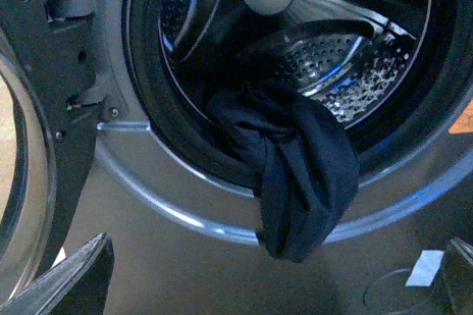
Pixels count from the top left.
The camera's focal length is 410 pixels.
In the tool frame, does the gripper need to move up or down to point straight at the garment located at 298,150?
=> down
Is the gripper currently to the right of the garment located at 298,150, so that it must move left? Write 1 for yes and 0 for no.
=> 0
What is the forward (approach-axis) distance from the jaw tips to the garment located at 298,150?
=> 385 mm
